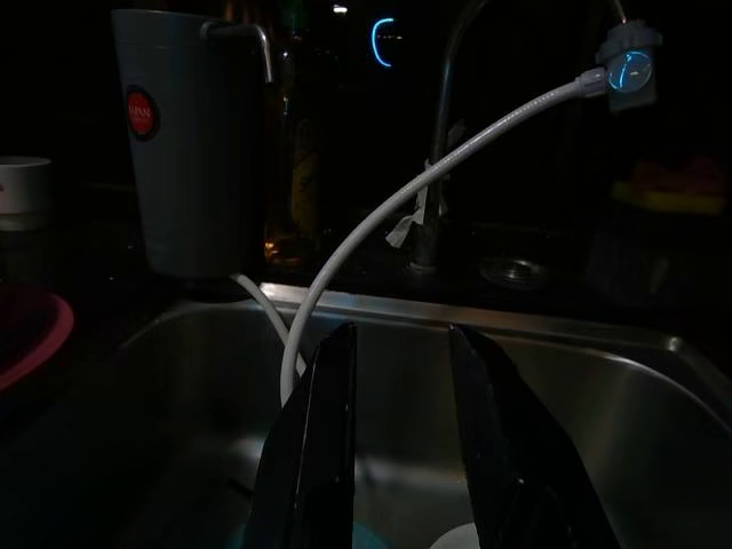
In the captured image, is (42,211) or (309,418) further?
(42,211)

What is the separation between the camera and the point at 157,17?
1.198 feet

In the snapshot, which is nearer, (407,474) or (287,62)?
(287,62)

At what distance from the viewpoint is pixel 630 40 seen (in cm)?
32.3

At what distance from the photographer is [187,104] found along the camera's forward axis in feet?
1.277

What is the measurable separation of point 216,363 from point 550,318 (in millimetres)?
344

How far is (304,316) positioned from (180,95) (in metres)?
0.217

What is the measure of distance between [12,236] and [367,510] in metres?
0.509

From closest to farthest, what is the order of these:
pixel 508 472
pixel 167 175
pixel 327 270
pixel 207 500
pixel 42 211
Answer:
pixel 508 472
pixel 327 270
pixel 167 175
pixel 207 500
pixel 42 211

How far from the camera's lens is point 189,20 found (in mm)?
366

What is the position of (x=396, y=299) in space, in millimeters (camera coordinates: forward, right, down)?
(481, 32, 29)

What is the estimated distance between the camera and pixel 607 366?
437mm

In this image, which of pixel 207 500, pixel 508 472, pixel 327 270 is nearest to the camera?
pixel 508 472

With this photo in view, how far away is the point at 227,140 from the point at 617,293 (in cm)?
41.4

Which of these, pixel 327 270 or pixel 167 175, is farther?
pixel 167 175

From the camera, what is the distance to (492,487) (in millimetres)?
74

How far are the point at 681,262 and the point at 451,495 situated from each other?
1.080ft

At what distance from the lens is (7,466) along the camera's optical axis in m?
0.287

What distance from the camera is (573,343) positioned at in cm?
44.3

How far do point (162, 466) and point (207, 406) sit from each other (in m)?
0.068

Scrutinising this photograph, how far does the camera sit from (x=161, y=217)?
435 millimetres

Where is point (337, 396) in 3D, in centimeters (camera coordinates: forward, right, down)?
(8.1, -0.5, 2.2)

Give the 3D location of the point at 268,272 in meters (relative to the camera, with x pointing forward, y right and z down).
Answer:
(0.501, -0.107, 0.002)
